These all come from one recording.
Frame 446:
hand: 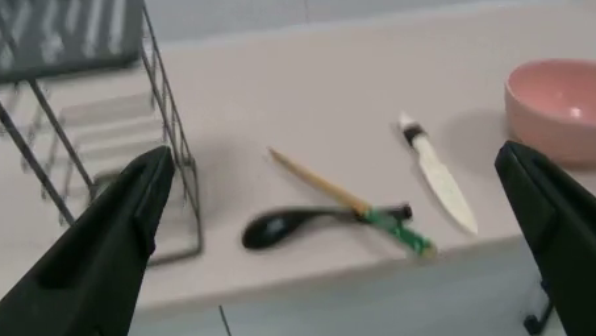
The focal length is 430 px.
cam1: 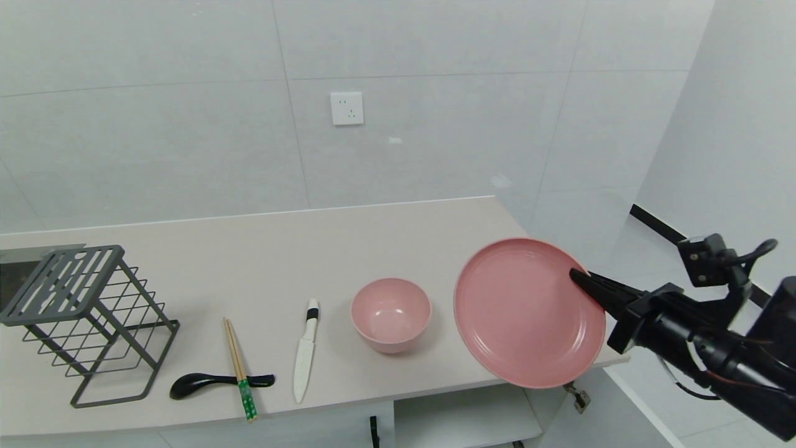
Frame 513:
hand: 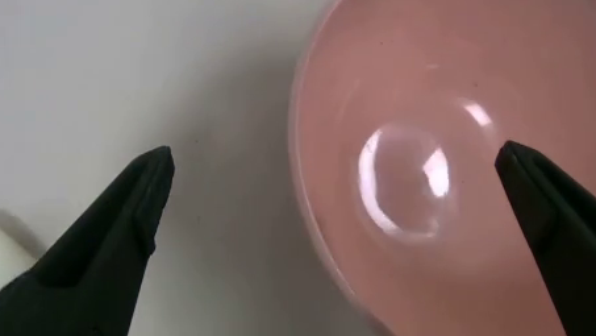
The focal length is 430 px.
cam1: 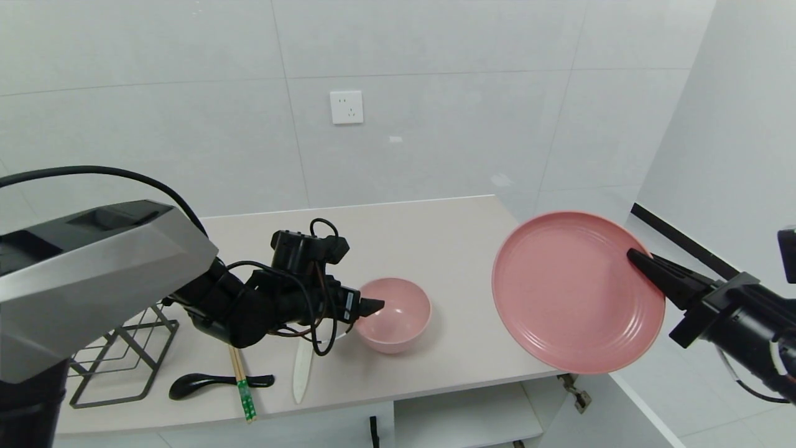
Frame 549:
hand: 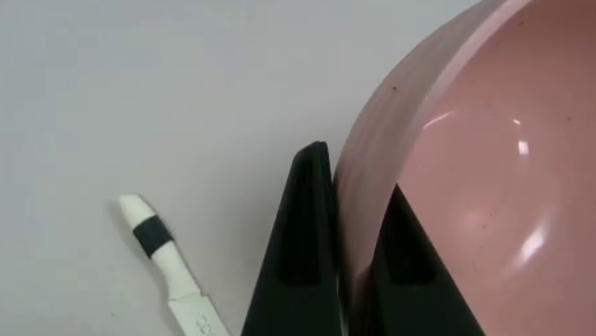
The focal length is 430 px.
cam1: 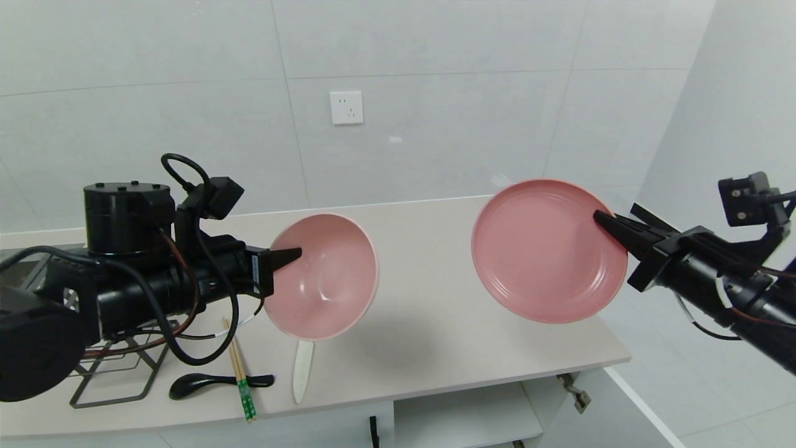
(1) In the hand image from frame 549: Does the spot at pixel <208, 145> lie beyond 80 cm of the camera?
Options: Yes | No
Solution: No
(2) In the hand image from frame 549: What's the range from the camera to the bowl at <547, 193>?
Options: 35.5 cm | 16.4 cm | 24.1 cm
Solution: 16.4 cm
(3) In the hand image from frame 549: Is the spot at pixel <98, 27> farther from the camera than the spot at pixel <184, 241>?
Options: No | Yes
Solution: Yes
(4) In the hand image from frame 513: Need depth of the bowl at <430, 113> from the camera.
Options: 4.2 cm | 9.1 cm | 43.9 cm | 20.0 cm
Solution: 20.0 cm
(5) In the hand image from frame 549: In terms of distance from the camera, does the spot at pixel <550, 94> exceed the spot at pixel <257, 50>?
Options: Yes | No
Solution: No
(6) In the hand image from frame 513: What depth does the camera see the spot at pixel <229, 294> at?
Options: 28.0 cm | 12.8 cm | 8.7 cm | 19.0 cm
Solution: 19.0 cm
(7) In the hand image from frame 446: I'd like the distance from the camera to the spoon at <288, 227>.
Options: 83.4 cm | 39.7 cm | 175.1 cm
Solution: 39.7 cm
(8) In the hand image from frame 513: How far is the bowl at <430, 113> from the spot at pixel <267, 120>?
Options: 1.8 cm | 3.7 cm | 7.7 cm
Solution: 7.7 cm
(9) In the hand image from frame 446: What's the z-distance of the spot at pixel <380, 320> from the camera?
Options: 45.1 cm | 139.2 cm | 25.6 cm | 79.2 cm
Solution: 45.1 cm
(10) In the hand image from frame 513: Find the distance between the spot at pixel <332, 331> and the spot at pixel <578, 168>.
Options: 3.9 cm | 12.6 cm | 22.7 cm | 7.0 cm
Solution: 12.6 cm
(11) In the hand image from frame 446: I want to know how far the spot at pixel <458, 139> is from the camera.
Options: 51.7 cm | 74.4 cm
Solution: 51.7 cm
